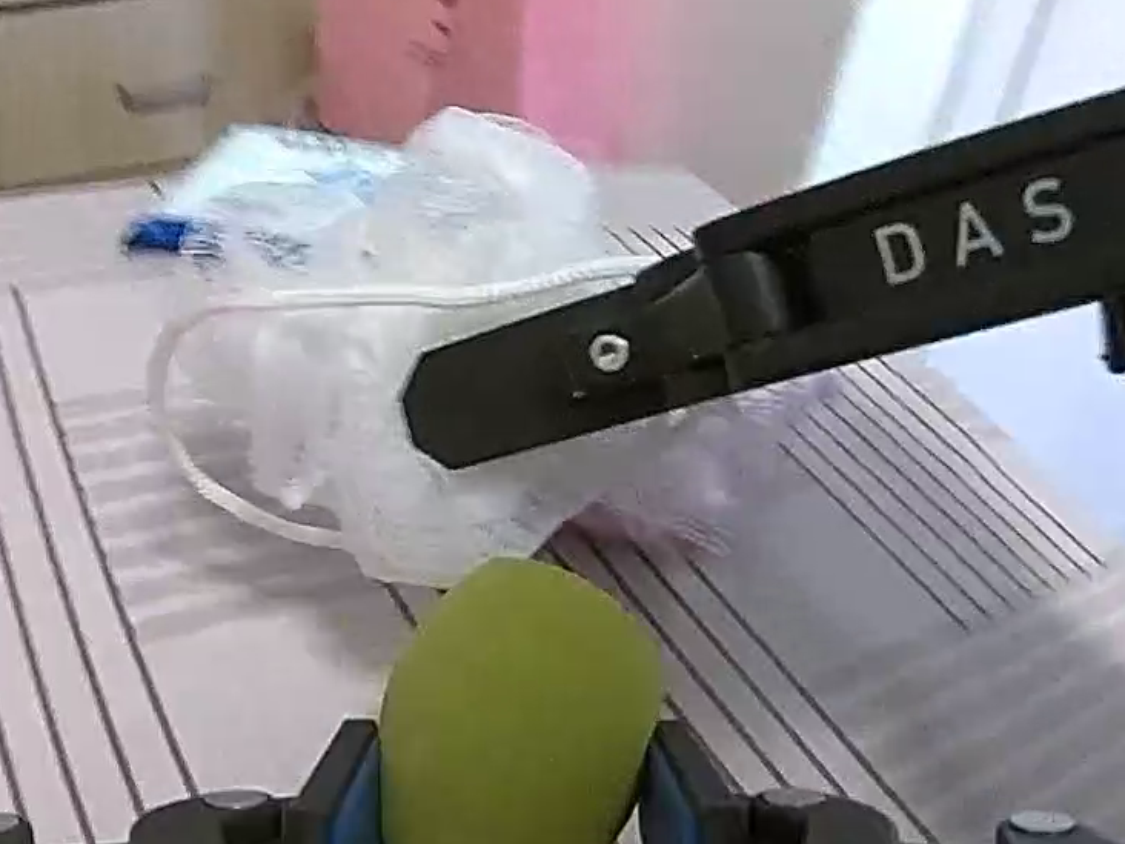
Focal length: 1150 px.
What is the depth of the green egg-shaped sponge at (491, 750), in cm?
14.3
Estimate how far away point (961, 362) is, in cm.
79.2
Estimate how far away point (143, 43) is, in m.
1.02
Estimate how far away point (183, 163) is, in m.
1.13
